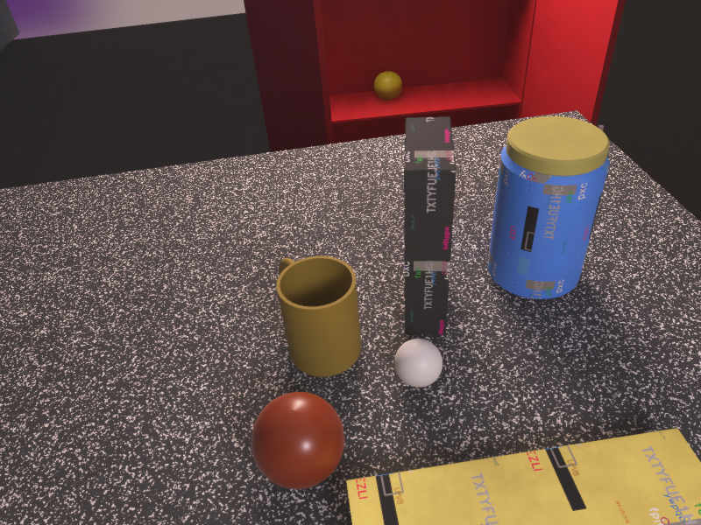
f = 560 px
the box at <428, 222> depth value: 0.434 m.
depth of the spot at pixel <492, 243>: 0.542 m.
line length the jar at <546, 205> to the box at <428, 222>: 0.110 m.
measured depth of the mug at <322, 327>: 0.448 m.
depth reading for the spot at pixel <272, 468>: 0.375 m.
the mug at <322, 327> to the ball at <418, 362> dist: 0.081 m.
